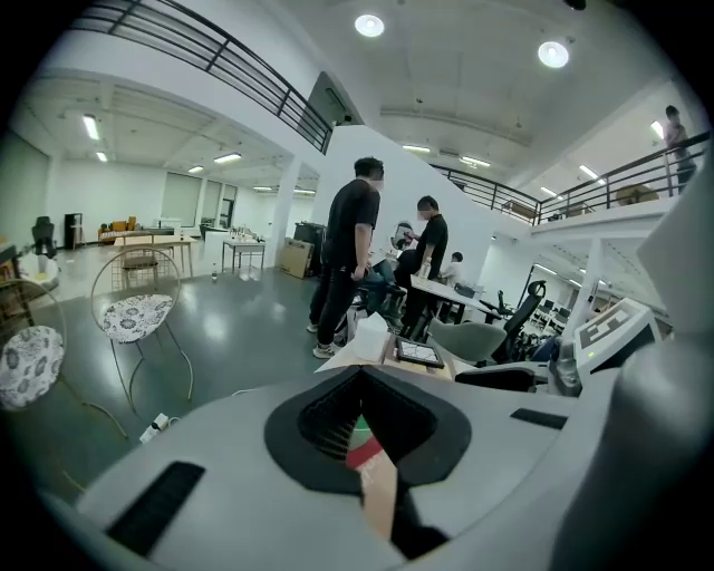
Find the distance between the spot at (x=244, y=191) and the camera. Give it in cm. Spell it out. four hundred twenty-two centimetres
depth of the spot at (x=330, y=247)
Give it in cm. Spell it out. one hundred eight centimetres
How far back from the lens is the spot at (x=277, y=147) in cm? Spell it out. two hundred forty centimetres
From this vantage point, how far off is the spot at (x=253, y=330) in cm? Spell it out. one hundred thirty-four centimetres
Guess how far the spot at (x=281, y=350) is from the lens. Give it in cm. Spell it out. one hundred twenty-two centimetres
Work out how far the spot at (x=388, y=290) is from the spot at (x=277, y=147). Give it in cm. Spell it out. three hundred nineteen centimetres
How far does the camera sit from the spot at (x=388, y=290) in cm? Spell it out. two hundred nine centimetres
